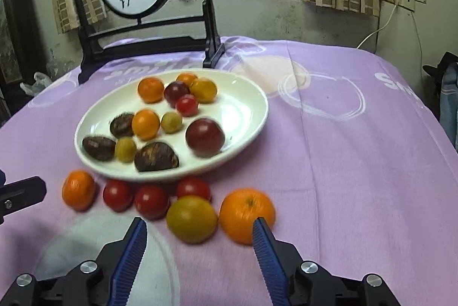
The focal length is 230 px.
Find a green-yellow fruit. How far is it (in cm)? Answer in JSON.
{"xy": [191, 219], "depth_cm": 17.2}
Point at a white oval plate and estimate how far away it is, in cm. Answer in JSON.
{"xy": [236, 109], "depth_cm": 31.2}
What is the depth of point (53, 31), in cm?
116.1
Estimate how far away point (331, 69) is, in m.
0.376
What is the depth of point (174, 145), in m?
0.278
